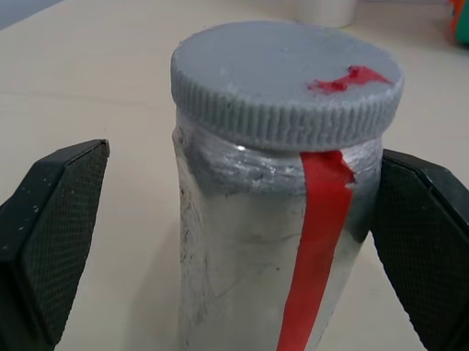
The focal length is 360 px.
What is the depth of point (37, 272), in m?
0.061
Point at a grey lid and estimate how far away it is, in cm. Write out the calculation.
Position in the image: (245, 77)
Edges: (171, 76), (400, 96)
Apparent size = √((400 - 171)² + (96 - 76)²) = 230 px
Real size ≈ 4.2 cm
Depth = focal length × real size / apparent size = 360 × 4.2 / 230 = 6.6 cm
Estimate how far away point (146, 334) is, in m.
0.126
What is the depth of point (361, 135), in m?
0.062
